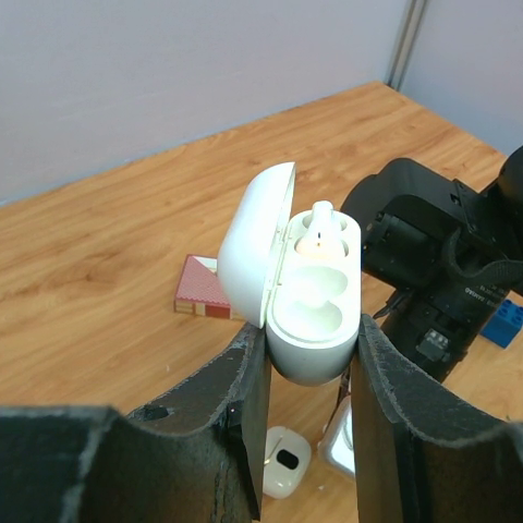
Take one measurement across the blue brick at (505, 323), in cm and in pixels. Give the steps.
Actual size: about 4.9 cm
Endpoints: (491, 342), (519, 306)
Size in pixels = sqrt((519 - 491)^2 + (342 - 306)^2) = 46 px
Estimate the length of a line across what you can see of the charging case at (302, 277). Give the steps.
Actual size: about 5.0 cm
Endpoints: (243, 195), (353, 346)
Size in pixels = sqrt((353 - 243)^2 + (346 - 195)^2) = 187 px
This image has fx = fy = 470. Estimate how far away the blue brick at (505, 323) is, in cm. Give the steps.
Distance = focal length * actual size / size in pixels = 470 * 4.9 / 46 = 50.1 cm
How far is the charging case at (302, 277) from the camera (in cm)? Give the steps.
Distance = focal length * actual size / size in pixels = 470 * 5.0 / 187 = 12.6 cm
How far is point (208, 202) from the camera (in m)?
0.608
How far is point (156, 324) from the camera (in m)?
0.470
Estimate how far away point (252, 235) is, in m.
0.115
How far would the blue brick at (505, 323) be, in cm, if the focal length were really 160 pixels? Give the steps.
Distance = focal length * actual size / size in pixels = 160 * 4.9 / 46 = 17.0 cm
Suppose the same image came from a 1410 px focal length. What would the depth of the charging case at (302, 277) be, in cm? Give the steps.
Distance = focal length * actual size / size in pixels = 1410 * 5.0 / 187 = 37.7 cm
